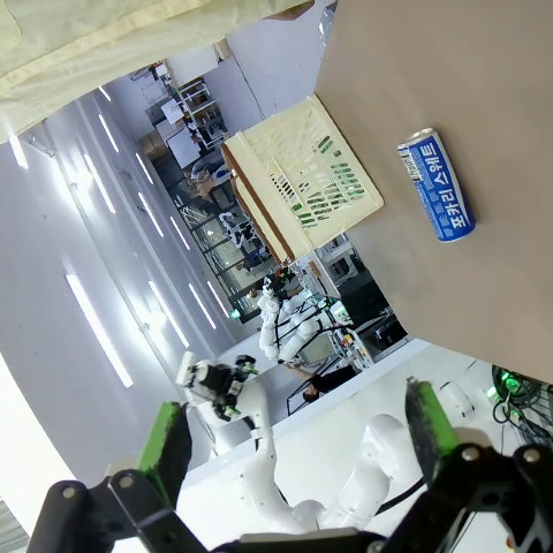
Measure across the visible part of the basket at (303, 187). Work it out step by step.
Physical span ≈ 24.8 cm
Edge pixels: (263, 122), (333, 236)
Span in the image = sqrt((333 - 263)^2 + (236 - 122)^2) = 134 px
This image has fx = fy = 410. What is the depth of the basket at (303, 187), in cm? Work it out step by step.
Distance = focal length * physical span / span in the image = 410 * 24.8 / 134 = 75.9 cm
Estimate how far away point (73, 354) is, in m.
2.692
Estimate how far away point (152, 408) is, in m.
3.557
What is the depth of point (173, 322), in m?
5.418
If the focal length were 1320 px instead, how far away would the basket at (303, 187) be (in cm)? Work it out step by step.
Distance = focal length * physical span / span in the image = 1320 * 24.8 / 134 = 244.3 cm
